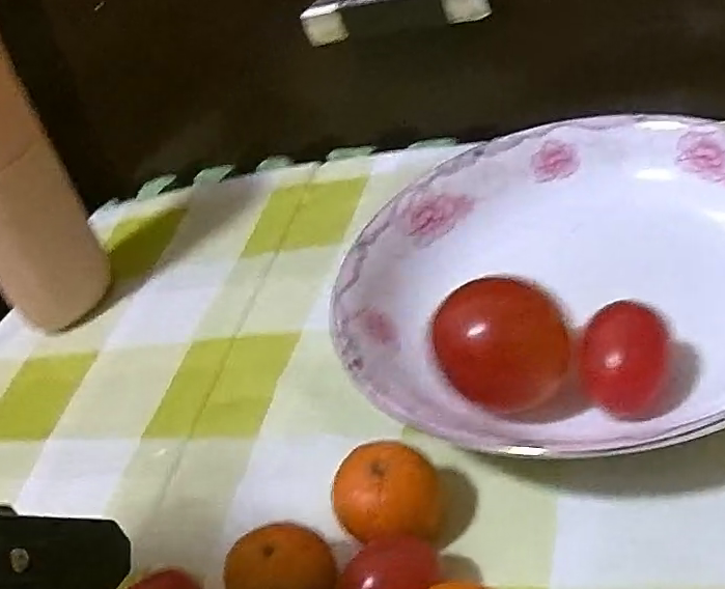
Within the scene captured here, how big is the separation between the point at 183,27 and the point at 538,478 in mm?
327

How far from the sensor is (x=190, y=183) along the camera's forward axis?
1.602 feet

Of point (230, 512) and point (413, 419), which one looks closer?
point (413, 419)

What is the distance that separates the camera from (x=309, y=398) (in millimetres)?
288

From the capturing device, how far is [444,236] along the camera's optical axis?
1.024 feet

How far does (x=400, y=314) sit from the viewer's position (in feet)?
0.93

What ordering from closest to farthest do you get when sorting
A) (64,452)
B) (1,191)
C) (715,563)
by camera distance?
(715,563) < (64,452) < (1,191)

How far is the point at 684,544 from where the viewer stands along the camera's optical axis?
0.625 ft

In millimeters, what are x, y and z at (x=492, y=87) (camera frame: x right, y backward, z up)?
(61, -383, 107)

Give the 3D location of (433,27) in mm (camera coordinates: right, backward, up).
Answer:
(29, -373, 135)

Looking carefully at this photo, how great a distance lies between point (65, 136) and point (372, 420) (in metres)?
0.34

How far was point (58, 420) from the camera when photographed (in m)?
0.33

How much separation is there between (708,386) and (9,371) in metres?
0.34

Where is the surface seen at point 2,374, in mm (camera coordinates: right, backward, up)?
(-193, -382, -32)

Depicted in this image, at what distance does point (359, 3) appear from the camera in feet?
1.18

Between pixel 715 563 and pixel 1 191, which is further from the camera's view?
pixel 1 191

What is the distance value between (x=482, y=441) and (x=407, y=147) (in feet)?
0.82

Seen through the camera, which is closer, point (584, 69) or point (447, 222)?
point (447, 222)

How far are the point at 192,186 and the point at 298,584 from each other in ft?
1.10

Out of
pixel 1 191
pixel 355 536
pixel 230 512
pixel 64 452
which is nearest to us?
pixel 355 536

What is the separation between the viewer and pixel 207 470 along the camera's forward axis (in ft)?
0.91

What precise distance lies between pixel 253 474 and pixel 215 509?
0.061ft

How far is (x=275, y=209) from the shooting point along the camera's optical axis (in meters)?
0.41
